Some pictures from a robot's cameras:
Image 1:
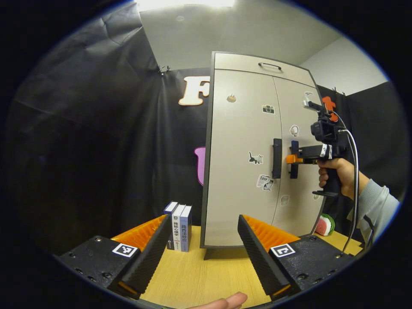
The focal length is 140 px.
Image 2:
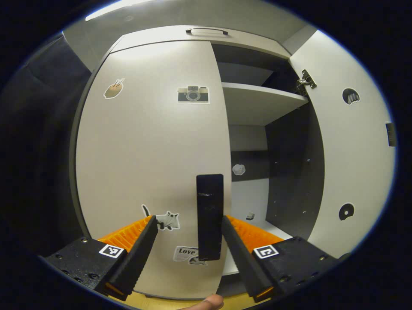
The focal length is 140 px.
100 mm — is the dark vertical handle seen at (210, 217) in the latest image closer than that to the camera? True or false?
false
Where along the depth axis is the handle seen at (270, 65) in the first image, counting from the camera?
455 mm
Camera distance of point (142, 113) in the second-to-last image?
735 mm
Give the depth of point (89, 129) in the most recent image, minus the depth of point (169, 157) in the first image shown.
-756 mm
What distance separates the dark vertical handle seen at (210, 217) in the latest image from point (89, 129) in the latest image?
236 mm
